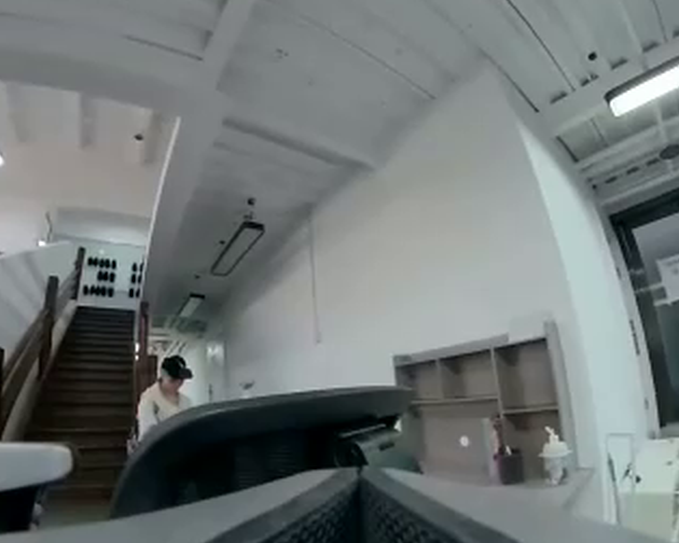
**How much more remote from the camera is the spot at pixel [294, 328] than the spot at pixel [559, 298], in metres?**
1.89 m

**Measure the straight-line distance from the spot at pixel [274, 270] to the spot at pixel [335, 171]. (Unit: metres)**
1.46 m

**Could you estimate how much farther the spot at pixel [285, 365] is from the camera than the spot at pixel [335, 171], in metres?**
0.46 m

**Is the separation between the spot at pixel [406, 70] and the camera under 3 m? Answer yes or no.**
yes

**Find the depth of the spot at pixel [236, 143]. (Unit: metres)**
2.28 m

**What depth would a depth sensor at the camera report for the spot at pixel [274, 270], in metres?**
3.67 m

